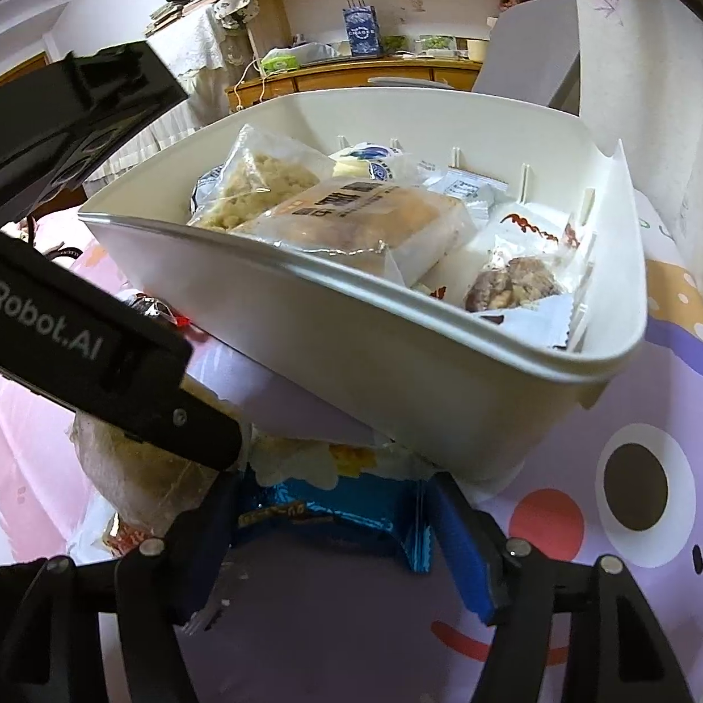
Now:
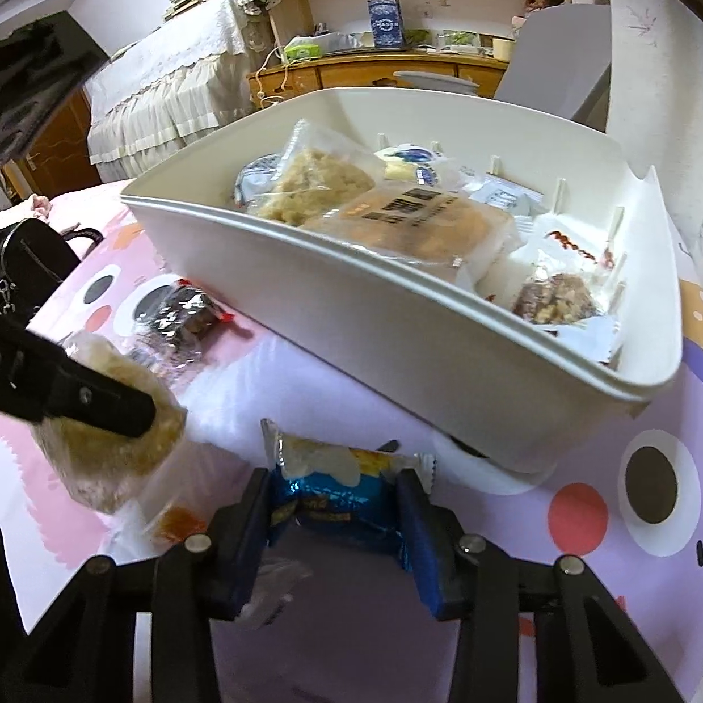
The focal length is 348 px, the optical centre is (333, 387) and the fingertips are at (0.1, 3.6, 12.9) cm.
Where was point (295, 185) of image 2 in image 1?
[237, 190]
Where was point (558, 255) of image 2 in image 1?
[517, 239]
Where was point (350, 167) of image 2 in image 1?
[297, 169]
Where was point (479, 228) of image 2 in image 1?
[420, 215]
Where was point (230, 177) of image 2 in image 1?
[186, 189]
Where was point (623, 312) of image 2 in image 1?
[590, 294]
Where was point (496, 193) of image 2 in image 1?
[455, 184]
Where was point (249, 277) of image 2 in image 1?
[195, 287]
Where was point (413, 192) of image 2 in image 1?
[353, 185]
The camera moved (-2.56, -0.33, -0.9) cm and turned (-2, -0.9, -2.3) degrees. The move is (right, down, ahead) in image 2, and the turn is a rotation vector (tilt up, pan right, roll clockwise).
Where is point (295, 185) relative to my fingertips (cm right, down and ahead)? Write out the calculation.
Same point in image 1: (237, 190)
Lens distortion: too large to triangulate
Depth ≈ 18.0 cm
Right of the camera ≈ -2.3 cm
Down from the camera ≈ -11.9 cm
From the fingertips = (right, down, depth) - fingertips = (-2.3, -11.9, 18.0) - (0.1, 3.6, 12.9) = (-2.4, -15.5, 5.1) cm
Between the fingers? no
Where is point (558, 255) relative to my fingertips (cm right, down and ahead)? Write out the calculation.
Same point in image 1: (517, 239)
Lens distortion: too large to triangulate
Depth ≈ 14.9 cm
Right of the camera ≈ 12.1 cm
Down from the camera ≈ -7.1 cm
From the fingertips = (right, down, depth) - fingertips = (12.1, -7.1, 14.9) - (0.1, 3.6, 12.9) = (12.0, -10.7, 2.0) cm
Between the fingers? no
